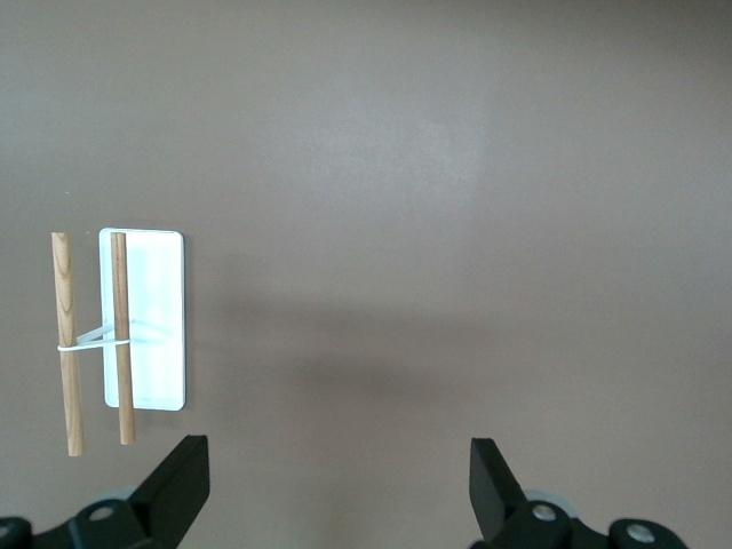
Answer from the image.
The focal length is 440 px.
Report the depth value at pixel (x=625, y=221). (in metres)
Seen from the camera, pixel (x=625, y=221) lies at a depth of 0.546 meters.
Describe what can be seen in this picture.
A white rectangular base with two wooden rods joined by a white bracket sits on a plain grey-brown surface, with two black gripper fingers at the bottom edge.
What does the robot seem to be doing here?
It seems to be positioning its open gripper near a white holder with wooden rods.
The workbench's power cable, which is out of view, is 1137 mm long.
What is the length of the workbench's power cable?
1137 mm
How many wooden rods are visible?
Two
